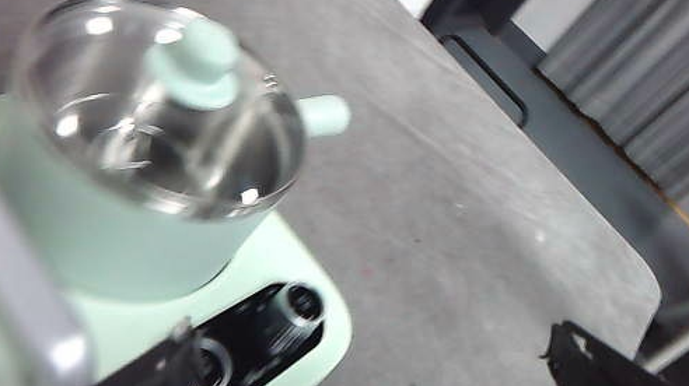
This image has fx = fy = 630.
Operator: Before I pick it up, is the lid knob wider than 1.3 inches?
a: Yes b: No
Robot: a
